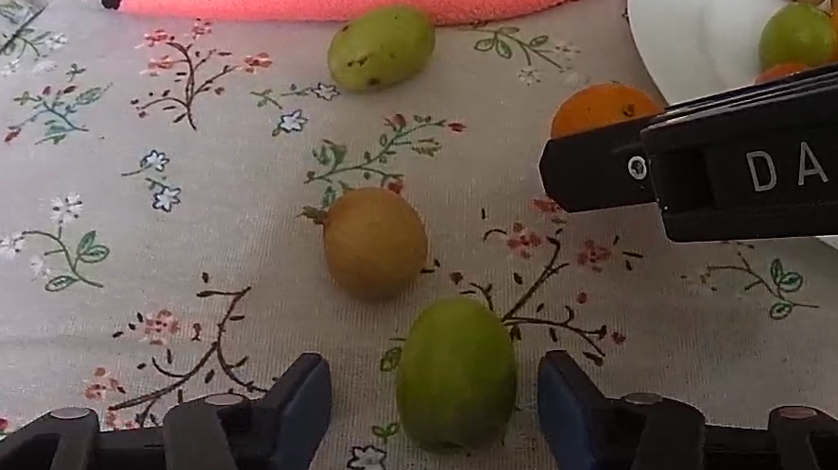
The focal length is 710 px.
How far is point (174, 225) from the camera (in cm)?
19.6
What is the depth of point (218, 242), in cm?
19.4
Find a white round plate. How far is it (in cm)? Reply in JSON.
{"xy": [703, 0], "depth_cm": 27.2}
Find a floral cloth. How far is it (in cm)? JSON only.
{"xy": [21, 200], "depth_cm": 19.8}
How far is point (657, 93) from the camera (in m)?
0.244
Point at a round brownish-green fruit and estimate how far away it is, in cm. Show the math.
Position in the image: (456, 371)
Edge pixels: (456, 297), (456, 449)
Span in the image = 449 − 297 = 152 px
Actual span ≈ 3.4 cm
Distance = focal length × actual span / span in the image = 710 × 3.4 / 152 = 15.9 cm
